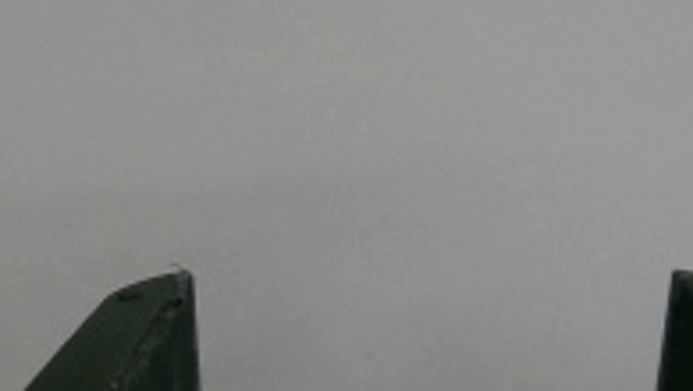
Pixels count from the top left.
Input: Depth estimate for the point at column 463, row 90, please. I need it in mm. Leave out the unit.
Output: 221
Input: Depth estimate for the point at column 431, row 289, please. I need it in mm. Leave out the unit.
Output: 172
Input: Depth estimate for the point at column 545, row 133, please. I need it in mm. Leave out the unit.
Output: 212
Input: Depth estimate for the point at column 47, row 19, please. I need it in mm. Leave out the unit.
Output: 222
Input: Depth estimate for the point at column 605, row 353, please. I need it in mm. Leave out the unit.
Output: 165
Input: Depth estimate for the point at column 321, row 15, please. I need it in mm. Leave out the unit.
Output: 237
